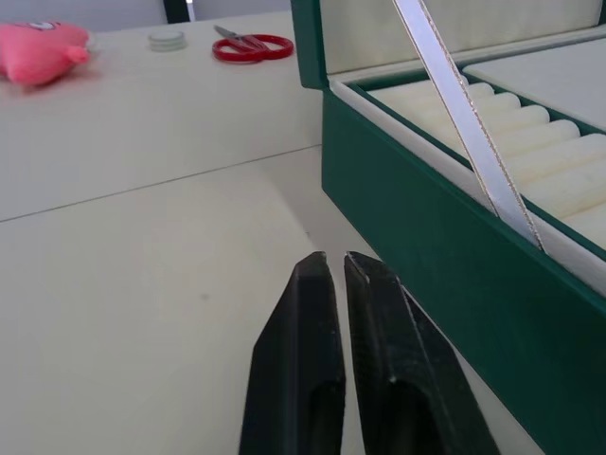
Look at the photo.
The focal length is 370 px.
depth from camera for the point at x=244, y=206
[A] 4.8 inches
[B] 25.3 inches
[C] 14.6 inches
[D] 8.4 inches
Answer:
D
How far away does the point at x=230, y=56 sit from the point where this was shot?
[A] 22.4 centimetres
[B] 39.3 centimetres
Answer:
B
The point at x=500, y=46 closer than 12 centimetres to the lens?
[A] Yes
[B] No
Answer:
B
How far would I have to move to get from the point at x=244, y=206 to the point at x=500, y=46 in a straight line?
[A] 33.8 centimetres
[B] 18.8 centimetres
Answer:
B
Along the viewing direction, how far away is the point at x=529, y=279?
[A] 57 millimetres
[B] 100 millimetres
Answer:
B
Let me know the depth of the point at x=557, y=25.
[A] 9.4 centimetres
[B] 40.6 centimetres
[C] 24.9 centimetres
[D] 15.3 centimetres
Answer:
C
